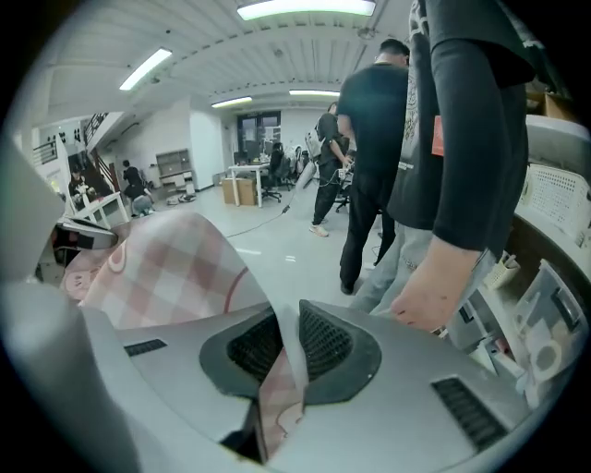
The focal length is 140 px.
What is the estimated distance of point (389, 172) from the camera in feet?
1.88

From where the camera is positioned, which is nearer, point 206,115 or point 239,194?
point 239,194

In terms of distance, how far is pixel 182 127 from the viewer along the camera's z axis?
2481 mm

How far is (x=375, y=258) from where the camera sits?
55.38 inches

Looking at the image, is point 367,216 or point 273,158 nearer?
point 367,216

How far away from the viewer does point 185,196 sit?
271.4cm

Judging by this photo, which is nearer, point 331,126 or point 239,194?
point 331,126

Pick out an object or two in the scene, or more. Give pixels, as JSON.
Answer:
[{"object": "tablecloth", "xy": [175, 268]}]

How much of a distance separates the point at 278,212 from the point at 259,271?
1.32 metres

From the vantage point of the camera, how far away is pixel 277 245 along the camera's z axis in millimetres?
1541

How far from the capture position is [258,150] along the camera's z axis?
276.8cm

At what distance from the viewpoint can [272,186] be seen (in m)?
2.60

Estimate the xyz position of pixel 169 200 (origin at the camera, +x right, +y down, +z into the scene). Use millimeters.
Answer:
(-2994, -791, 2614)

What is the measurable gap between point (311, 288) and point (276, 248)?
0.61 meters

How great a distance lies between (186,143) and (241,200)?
2485mm

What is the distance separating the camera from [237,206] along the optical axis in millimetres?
2482

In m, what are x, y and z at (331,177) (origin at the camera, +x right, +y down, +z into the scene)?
(0.411, -0.636, 1.513)

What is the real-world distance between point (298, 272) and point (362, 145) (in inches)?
41.62
